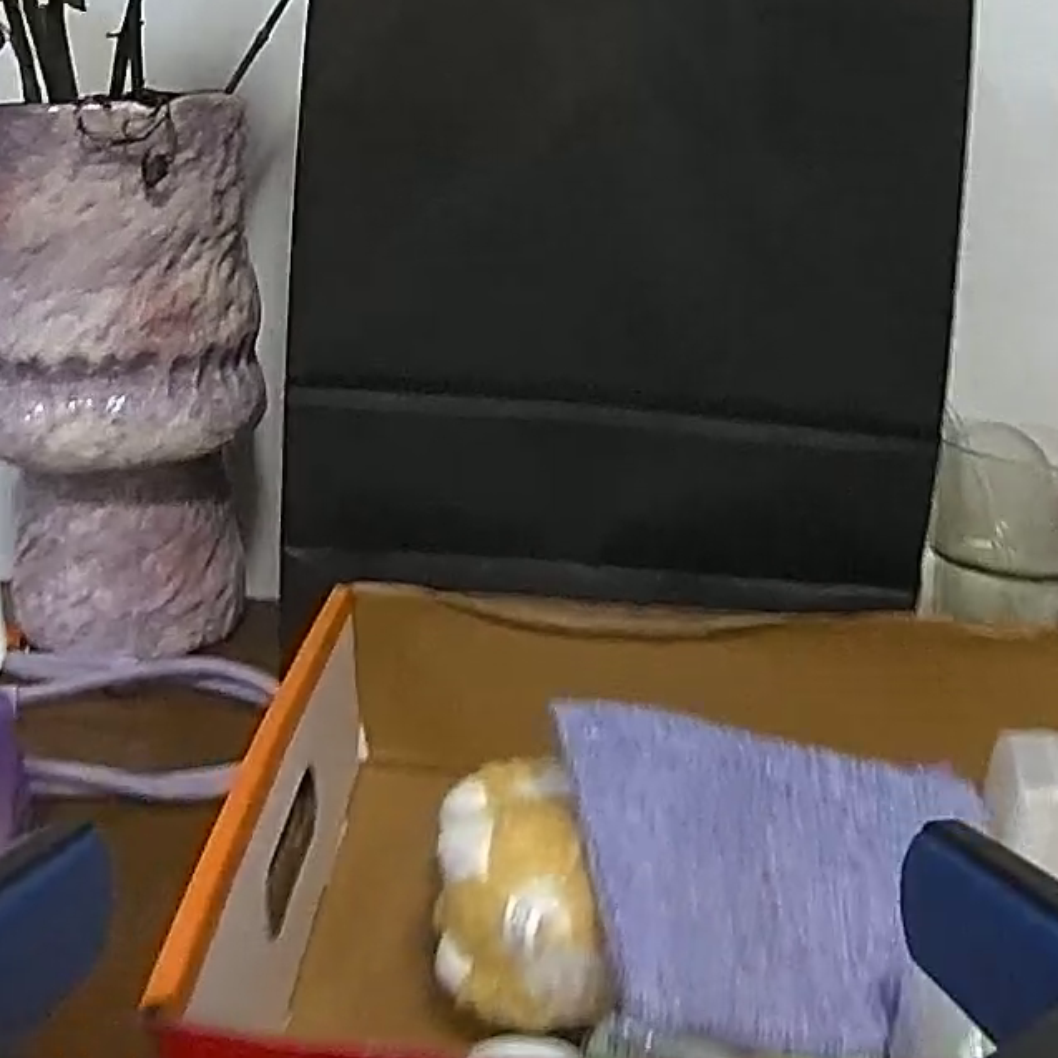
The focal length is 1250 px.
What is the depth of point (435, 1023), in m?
0.32
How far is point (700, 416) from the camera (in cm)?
46.1
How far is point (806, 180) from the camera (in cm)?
43.0
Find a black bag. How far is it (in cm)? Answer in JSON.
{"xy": [623, 254], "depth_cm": 44.8}
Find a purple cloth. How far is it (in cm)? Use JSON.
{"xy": [744, 862], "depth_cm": 28.6}
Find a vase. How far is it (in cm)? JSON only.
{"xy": [107, 329], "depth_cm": 45.2}
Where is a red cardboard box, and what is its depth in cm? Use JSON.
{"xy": [319, 990], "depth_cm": 32.8}
